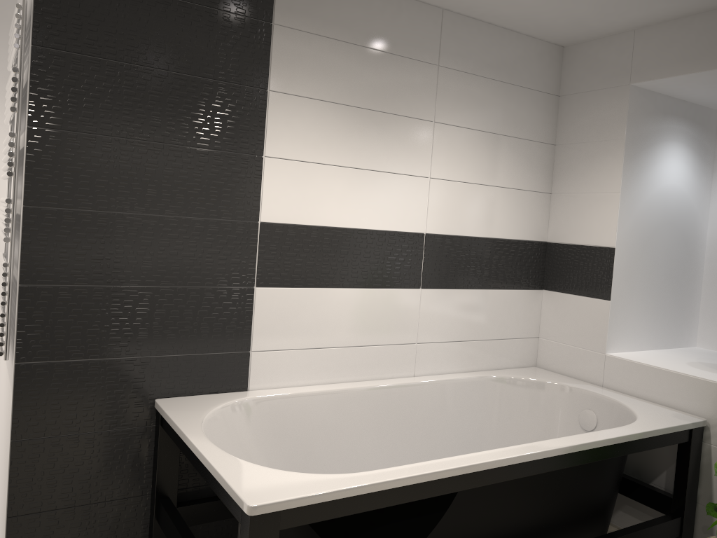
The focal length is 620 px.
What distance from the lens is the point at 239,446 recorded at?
248 cm

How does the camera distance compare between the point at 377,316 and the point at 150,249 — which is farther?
the point at 377,316

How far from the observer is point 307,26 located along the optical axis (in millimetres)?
2704

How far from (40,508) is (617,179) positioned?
2.99 metres

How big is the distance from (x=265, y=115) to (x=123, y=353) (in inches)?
44.1

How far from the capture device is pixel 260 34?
2.59 metres

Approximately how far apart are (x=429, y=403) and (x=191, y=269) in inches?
53.8

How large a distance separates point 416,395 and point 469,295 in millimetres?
621

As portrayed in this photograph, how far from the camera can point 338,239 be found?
2.87m

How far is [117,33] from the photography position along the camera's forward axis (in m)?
2.30

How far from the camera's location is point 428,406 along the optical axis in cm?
309

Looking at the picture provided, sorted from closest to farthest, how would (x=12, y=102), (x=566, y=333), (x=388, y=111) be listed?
(x=12, y=102)
(x=388, y=111)
(x=566, y=333)

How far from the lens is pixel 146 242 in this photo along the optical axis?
2412 millimetres

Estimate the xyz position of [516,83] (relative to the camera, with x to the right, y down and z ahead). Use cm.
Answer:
(86, -90, 338)

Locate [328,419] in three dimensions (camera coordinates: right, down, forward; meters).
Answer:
(-0.14, 0.77, 2.78)

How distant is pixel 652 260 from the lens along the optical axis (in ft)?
11.1

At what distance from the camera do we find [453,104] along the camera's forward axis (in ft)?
10.4

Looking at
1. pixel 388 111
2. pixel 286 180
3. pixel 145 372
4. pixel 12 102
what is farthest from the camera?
pixel 388 111

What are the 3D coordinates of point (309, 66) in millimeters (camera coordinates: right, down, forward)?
(-217, -800, 2723)

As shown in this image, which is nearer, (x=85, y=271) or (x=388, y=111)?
(x=85, y=271)

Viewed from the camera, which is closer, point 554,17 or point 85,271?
point 85,271

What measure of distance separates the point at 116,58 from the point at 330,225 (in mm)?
1113

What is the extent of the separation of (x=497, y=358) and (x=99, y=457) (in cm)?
208
